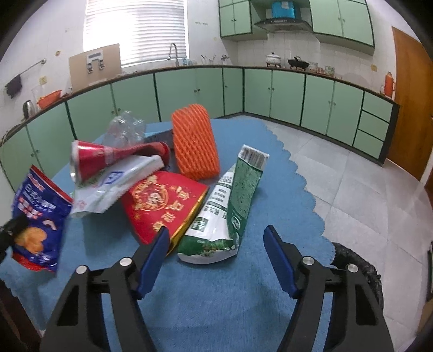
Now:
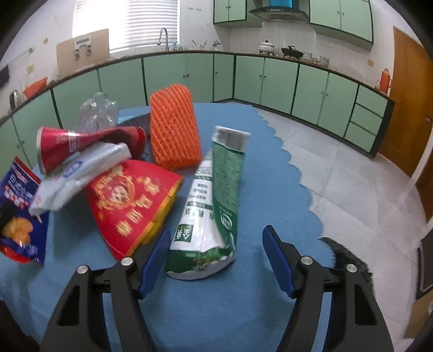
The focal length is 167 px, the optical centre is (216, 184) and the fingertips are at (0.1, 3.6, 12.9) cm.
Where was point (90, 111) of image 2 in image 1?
[120, 127]
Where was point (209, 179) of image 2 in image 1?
[229, 187]
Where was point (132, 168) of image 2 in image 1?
[164, 177]
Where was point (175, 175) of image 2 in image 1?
[202, 184]
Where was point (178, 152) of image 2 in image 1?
[200, 165]
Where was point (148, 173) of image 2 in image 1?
[179, 182]
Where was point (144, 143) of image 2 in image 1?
[168, 157]
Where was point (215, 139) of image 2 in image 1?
[240, 155]
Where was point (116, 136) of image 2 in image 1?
[145, 150]
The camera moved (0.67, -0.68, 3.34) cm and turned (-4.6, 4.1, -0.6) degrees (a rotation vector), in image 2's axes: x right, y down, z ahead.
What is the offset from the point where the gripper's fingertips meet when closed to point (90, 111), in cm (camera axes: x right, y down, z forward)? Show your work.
Same point in image 1: (120, 127)
Lens distortion: too large to triangulate
Depth by eye ≈ 13.7 cm
Right of the camera ≈ -14.6 cm
Down from the camera ≈ -8.4 cm
From the fingertips = (right, down, depth) − fingertips = (-14.6, -8.4, 13.7) − (0.1, 3.6, 12.9) = (-14.7, -12.0, 0.8) cm
Between the fingers? no
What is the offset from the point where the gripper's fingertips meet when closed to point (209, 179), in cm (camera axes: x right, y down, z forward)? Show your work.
Same point in image 1: (229, 187)
Lens distortion: small
Without the rotation = (229, 187) rotated by (4.6, -4.1, 0.6) degrees = (217, 174)
Parallax in x = 217 − 209 = 8 px, too small to triangulate
Depth by eye ≈ 13.9 cm
Right of the camera = (x − centre x) × depth / focal length = (209 − 216) × 13.9 / 167 = -0.6 cm
Down from the camera = (y − centre y) × depth / focal length = (179 − 184) × 13.9 / 167 = -0.4 cm
From the fingertips = (right, down, depth) − fingertips = (-0.6, -0.4, 13.9) − (0.1, 3.6, 12.9) = (-0.7, -4.0, 1.0) cm
Between the fingers? no
